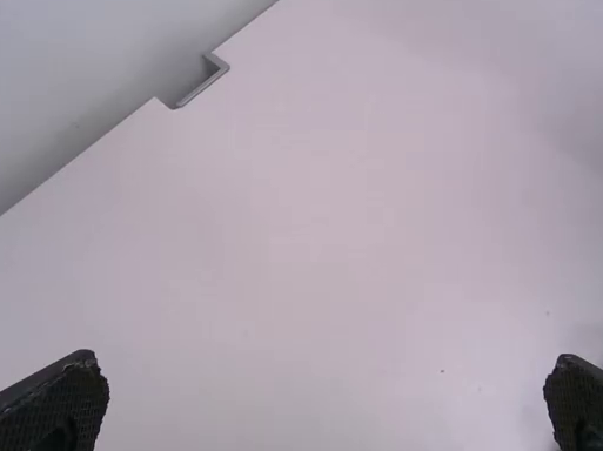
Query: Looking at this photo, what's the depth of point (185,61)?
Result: 436 millimeters
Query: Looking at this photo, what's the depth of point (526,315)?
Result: 278 millimeters
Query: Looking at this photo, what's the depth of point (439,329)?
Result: 282 millimeters
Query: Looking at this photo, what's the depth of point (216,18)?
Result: 437 millimeters
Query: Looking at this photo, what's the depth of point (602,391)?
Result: 75 millimeters
